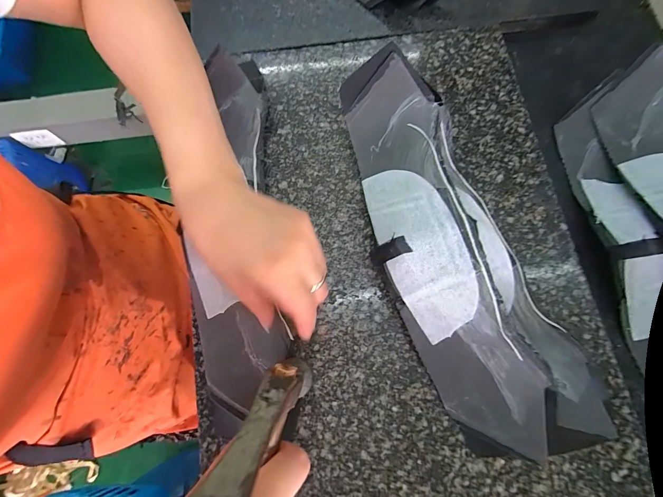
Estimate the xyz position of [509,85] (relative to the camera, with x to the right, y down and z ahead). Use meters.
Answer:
(0.189, -0.174, 0.318)

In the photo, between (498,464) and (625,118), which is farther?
(625,118)

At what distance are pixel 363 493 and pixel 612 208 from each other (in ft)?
1.087

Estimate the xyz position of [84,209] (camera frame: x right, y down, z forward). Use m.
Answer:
(-0.273, -0.043, 0.329)

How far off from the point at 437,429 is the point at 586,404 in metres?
0.114

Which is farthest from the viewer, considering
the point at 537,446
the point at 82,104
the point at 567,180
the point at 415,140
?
the point at 82,104

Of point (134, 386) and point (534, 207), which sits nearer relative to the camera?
point (534, 207)

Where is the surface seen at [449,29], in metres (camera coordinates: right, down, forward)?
(0.133, -0.246, 0.336)

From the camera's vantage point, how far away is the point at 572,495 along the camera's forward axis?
22.6 centimetres

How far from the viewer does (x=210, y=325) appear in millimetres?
257

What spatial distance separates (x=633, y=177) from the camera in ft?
0.914

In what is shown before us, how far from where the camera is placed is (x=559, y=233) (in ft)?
0.908

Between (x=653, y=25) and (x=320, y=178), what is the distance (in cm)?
45.3

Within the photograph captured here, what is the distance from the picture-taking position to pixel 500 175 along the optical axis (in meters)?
0.292

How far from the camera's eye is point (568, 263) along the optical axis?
270 mm

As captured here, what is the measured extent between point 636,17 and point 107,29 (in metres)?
0.563

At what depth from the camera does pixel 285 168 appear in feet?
0.969

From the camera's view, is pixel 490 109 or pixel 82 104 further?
pixel 82 104

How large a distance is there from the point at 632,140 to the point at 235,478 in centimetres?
42.1

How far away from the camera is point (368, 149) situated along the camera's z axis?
0.287m

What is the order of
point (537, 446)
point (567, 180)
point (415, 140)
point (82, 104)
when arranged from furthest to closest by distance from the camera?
point (82, 104) > point (567, 180) > point (415, 140) > point (537, 446)

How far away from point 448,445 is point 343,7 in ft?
1.502

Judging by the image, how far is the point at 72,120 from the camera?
898mm
